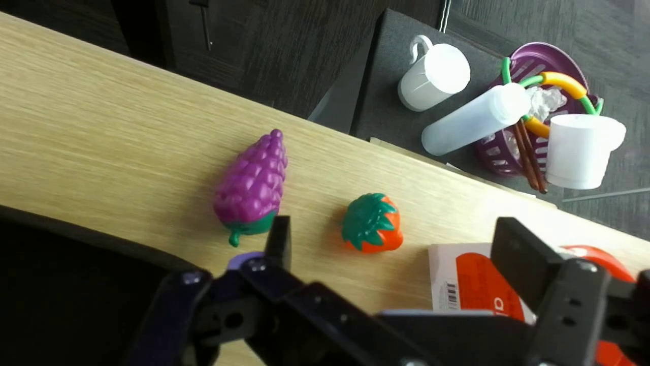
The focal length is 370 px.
- What's the depth to the white box at x=477, y=284? Answer in a sentence.
- Looking through the camera, the white box at x=477, y=284 is about 10.2 inches away.
- Next: the surface at x=603, y=235 or the surface at x=540, y=185, which is closer to the camera? Answer in a sentence.
- Of the surface at x=540, y=185 and the surface at x=603, y=235, the one nearer the lens is the surface at x=603, y=235.
- In three-dimensional space, how far apart are the surface at x=603, y=235 and the white box at x=477, y=284? Answer in a sentence.
- The real-world distance between the surface at x=603, y=235 and the white box at x=477, y=284 is approximately 8.5 inches.
- If I'm looking through this camera, how far away is the surface at x=73, y=33? Answer in a sentence.
- The distance between the lens and the surface at x=73, y=33 is 39.7 inches.
- Of the surface at x=555, y=168 and the surface at x=232, y=84, which sits deeper in the scene? Answer in a sentence.
- Comparing how far the surface at x=555, y=168 and the surface at x=232, y=84 are from the camera, the farther is the surface at x=232, y=84.
- How far off is the surface at x=465, y=306 from whoever took this picture? Answer in a sentence.
- The surface at x=465, y=306 sits 10.6 inches from the camera.
- How far is the surface at x=446, y=160 from where the picture was taken? Answer in a sentence.
- The photo places the surface at x=446, y=160 at a depth of 23.6 inches.
- Could you work out the distance between the surface at x=73, y=33 and the surface at x=465, y=306? Answer in a sentence.
- The distance of the surface at x=73, y=33 from the surface at x=465, y=306 is about 46.5 inches.
